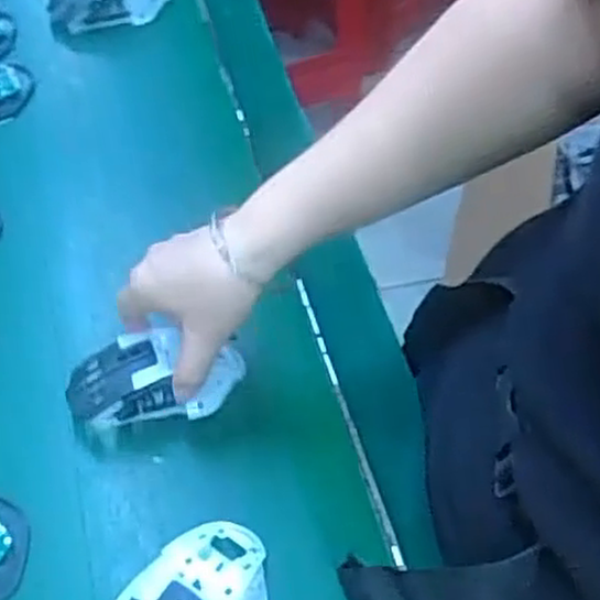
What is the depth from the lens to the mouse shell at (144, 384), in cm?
55.0
